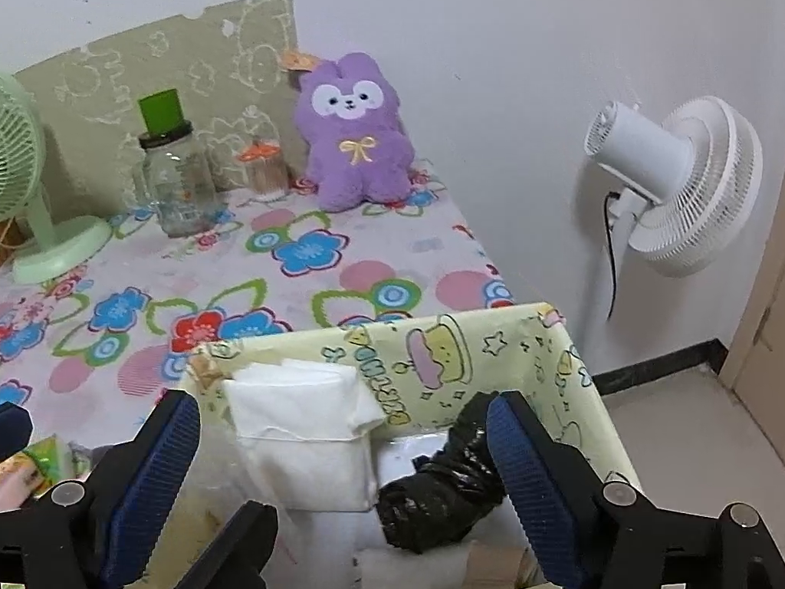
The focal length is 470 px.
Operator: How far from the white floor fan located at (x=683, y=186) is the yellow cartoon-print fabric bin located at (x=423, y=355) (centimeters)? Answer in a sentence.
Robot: From the yellow cartoon-print fabric bin located at (x=423, y=355) to the white floor fan located at (x=683, y=186) it is 55.5 cm.
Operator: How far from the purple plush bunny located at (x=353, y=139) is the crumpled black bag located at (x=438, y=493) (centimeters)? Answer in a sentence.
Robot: From the crumpled black bag located at (x=438, y=493) to the purple plush bunny located at (x=353, y=139) it is 44.9 cm.
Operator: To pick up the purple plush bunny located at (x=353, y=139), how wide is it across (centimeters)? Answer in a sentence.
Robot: The physical width of the purple plush bunny located at (x=353, y=139) comes out to 12.8 cm.
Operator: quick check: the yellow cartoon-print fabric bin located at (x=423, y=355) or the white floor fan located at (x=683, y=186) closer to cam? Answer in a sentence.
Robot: Between the yellow cartoon-print fabric bin located at (x=423, y=355) and the white floor fan located at (x=683, y=186), the one that comes first in depth is the yellow cartoon-print fabric bin.
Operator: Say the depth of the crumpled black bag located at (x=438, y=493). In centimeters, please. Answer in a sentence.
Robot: From where the picture was taken, the crumpled black bag located at (x=438, y=493) is about 21.0 cm away.
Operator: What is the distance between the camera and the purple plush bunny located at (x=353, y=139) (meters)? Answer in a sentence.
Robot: The distance between the lens and the purple plush bunny located at (x=353, y=139) is 0.566 m.
